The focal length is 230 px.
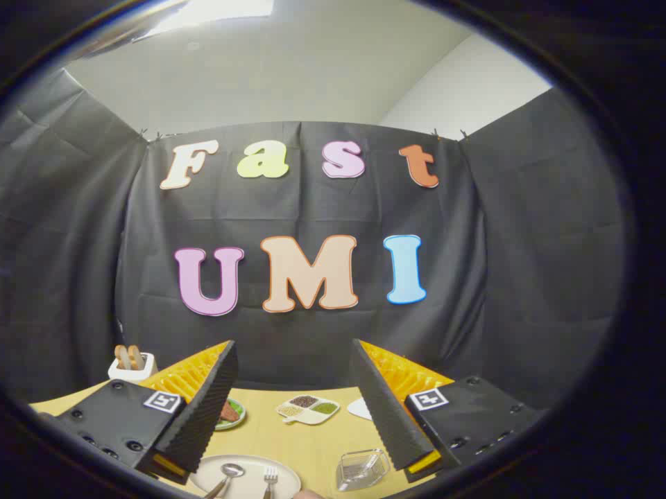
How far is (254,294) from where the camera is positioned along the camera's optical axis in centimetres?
75.5

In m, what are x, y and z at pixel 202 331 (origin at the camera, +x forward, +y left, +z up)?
(0.697, 0.477, -0.355)

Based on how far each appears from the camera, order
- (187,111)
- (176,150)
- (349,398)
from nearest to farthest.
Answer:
(349,398)
(176,150)
(187,111)

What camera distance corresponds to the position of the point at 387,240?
84.9 cm

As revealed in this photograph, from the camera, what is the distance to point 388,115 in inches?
77.88

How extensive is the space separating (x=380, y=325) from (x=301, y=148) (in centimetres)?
89.7

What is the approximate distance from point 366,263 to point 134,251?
97.9cm

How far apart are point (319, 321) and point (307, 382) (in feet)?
0.931

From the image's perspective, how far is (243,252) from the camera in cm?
78.0

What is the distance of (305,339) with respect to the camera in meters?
0.746

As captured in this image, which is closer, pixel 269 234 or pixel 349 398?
pixel 349 398

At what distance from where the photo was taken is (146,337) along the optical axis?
642 mm

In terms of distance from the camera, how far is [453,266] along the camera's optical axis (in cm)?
82.1

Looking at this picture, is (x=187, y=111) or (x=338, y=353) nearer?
(x=338, y=353)

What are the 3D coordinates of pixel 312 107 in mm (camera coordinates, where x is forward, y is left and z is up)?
(1796, 130, 1581)

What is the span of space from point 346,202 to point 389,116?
73.11 inches

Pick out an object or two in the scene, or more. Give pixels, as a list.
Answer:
- white plate (248, 479)
- table (293, 433)

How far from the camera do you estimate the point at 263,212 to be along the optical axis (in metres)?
0.830
